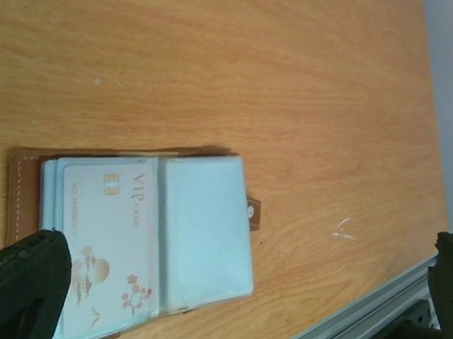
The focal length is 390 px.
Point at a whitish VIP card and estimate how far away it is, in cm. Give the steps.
Pixel: (110, 198)
Opposite edges: (110, 162), (110, 330)
Size in pixels = 330 - 162 = 168 px
Real size ≈ 9.0 cm
Distance from the camera = focal length × real size / size in pixels = 390 × 9.0 / 168 = 20.9 cm
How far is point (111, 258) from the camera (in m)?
0.21
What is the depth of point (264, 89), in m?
0.34
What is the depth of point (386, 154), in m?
0.52
